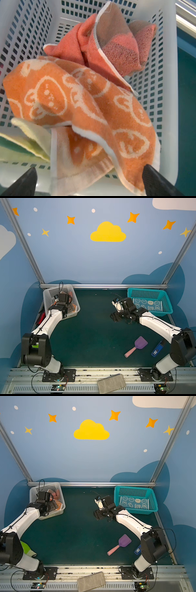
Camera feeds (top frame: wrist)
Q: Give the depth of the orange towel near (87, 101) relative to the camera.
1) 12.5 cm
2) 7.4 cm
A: 1
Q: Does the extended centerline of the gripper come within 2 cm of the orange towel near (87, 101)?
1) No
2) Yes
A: 1
